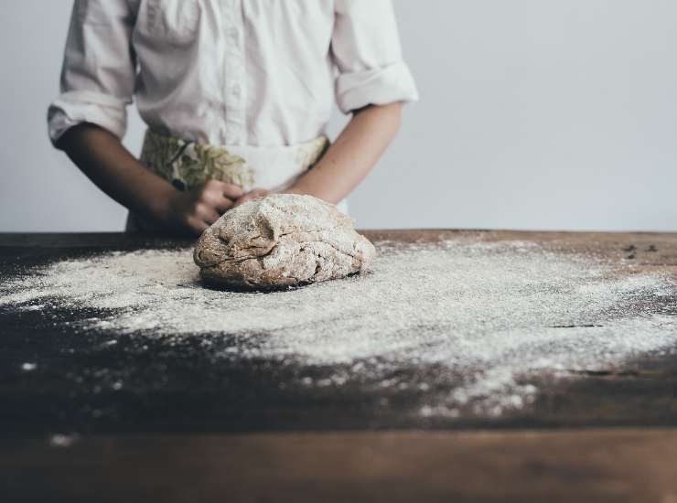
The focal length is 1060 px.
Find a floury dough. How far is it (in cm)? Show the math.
Position in the image: (281, 245)
Endpoints: (195, 251), (367, 240)
Size in pixels = √((367 − 195)² + (251 − 240)²) = 172 px
Actual size ≈ 22.0 cm
Depth = focal length × actual size ÷ size in pixels = 1060 × 22.0 ÷ 172 = 135.6 cm
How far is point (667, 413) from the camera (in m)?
1.010
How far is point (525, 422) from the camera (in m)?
0.999
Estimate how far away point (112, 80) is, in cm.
182.6
